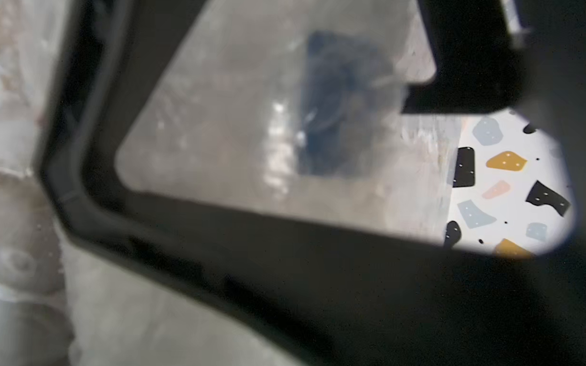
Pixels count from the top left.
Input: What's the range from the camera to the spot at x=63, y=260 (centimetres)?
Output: 7.3
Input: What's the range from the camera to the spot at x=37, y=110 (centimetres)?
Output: 6.7
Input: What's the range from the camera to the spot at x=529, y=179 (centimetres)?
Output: 60.0
